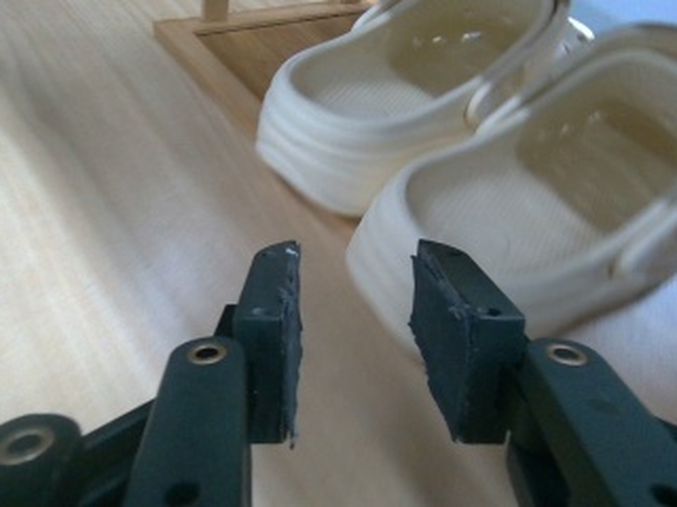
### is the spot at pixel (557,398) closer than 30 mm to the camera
no

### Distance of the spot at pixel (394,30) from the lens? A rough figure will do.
255 mm

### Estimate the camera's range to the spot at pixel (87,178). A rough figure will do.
228 mm

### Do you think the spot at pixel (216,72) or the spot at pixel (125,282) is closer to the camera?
the spot at pixel (125,282)

